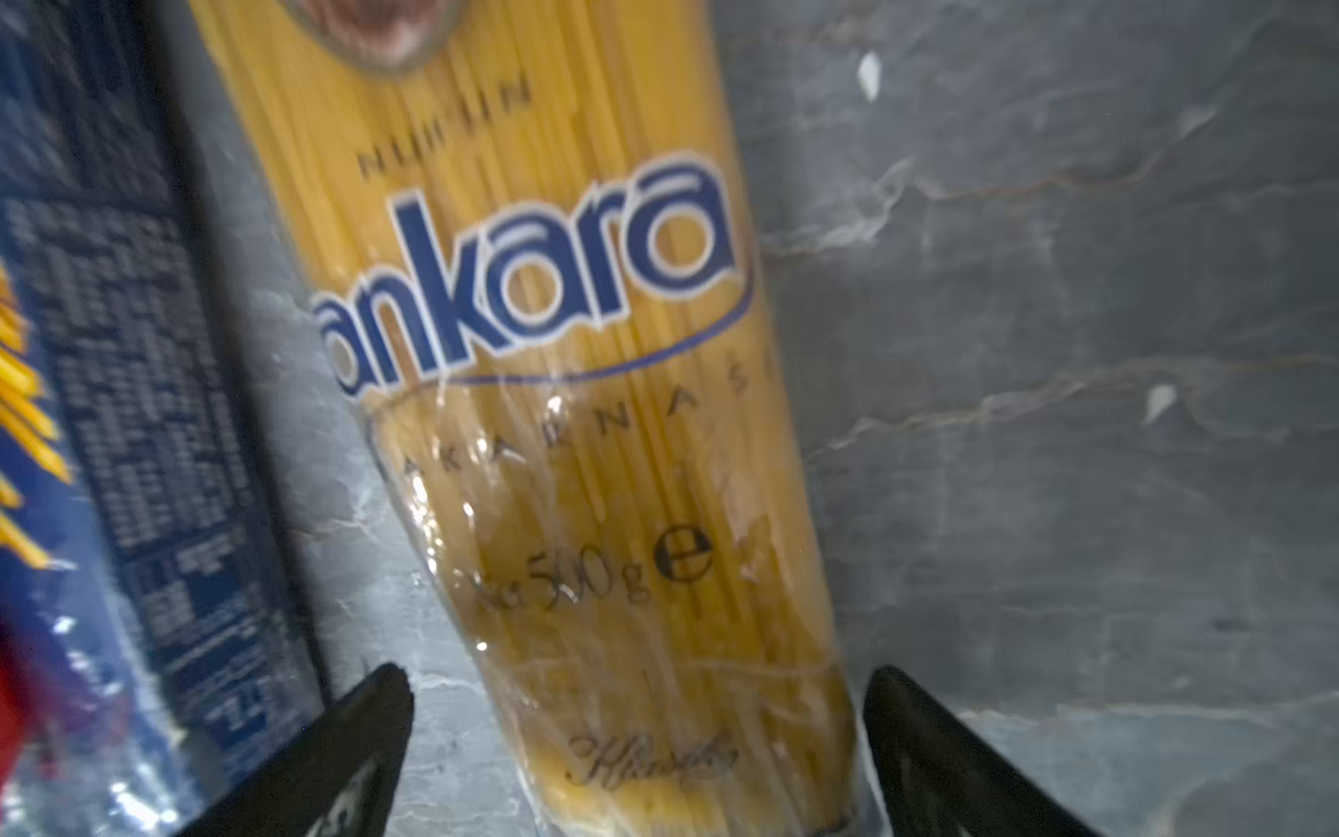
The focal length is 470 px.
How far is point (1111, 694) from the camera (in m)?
0.10
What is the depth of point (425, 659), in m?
0.12
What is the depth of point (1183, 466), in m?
0.09
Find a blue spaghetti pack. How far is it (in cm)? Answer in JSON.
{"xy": [155, 660], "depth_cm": 8.9}
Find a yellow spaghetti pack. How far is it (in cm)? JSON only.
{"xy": [499, 161], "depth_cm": 6.5}
